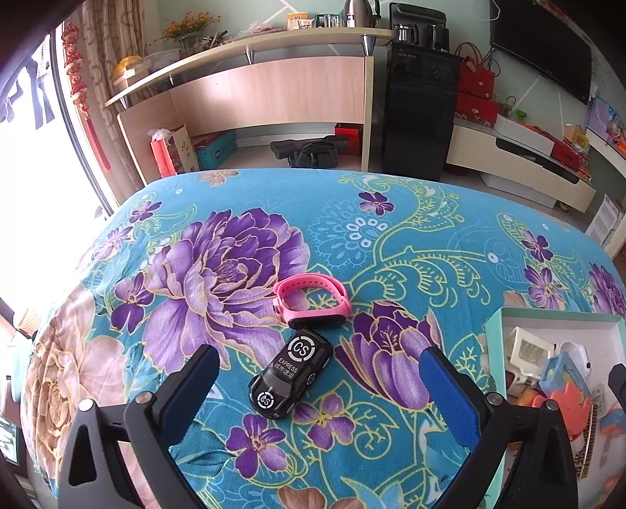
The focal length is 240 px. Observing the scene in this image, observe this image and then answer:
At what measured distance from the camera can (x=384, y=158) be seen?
1074 millimetres

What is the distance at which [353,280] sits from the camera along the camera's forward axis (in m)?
0.218

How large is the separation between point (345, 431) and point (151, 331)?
19.7cm

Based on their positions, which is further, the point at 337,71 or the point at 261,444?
the point at 337,71

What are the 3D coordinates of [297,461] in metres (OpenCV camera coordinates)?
(-0.014, 0.125, 0.126)

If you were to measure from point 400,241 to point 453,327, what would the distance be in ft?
0.346

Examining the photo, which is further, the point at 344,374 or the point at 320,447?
the point at 344,374

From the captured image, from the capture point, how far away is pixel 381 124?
43.78 inches

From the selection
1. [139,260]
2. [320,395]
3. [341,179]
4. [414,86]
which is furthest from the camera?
[414,86]

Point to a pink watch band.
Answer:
[311,300]

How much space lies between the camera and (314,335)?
6.48 inches

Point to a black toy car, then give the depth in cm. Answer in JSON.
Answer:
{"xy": [290, 374], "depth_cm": 14.4}

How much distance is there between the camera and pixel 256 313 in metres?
0.203

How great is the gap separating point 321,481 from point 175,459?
0.111m

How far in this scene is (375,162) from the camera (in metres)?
1.193

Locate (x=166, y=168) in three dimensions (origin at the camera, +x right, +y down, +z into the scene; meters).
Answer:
(-0.833, -0.589, 1.033)

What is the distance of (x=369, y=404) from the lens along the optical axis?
0.153m

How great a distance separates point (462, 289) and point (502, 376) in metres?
0.101

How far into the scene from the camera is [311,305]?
20.5 centimetres
